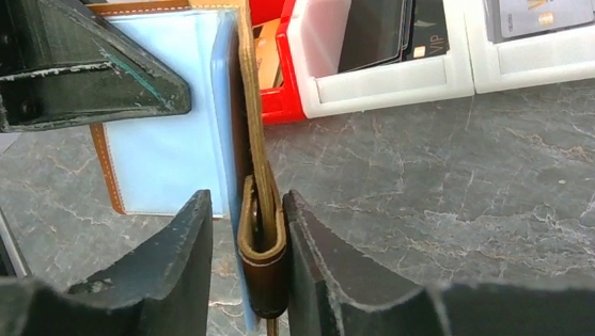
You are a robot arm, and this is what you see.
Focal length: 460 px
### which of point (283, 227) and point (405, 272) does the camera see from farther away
Point (405, 272).

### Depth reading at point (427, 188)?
31.2 centimetres.

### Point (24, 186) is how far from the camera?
55.2 centimetres.

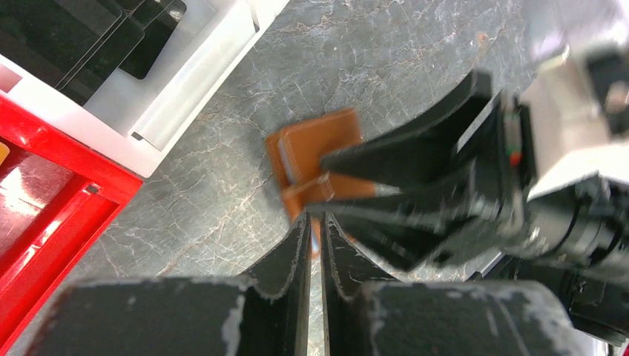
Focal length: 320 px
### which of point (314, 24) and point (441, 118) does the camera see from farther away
Point (314, 24).

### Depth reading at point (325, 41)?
25.0 centimetres.

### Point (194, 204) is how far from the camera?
20.8 centimetres.

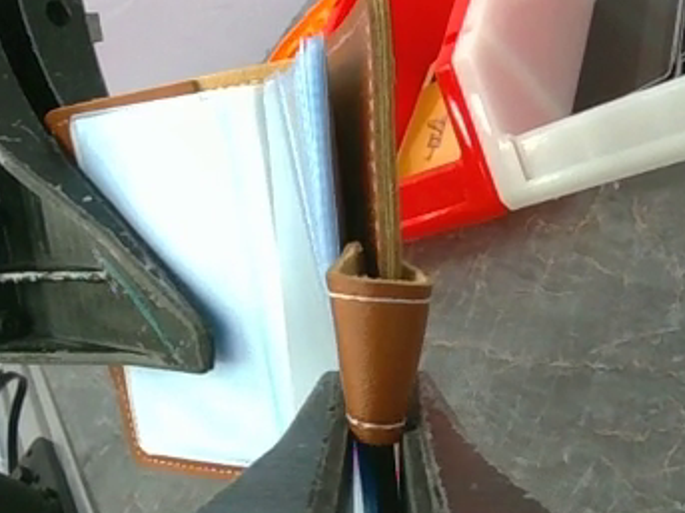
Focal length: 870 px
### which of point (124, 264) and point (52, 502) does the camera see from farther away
Point (52, 502).

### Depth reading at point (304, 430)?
11.3 centimetres.

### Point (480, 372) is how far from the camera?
36.1 centimetres.

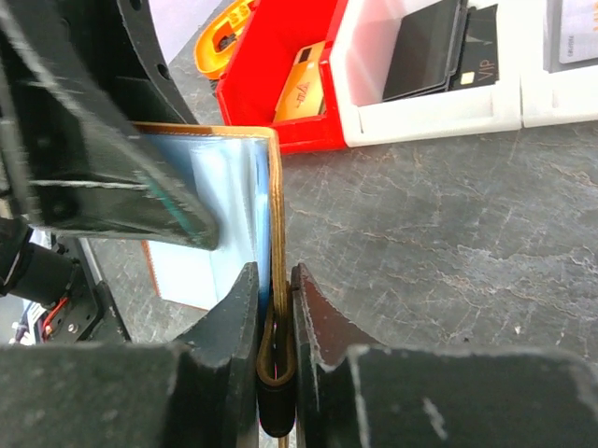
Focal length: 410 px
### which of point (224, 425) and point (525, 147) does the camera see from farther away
Point (525, 147).

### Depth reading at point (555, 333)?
21.7 centimetres.

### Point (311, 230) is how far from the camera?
33.5 centimetres.

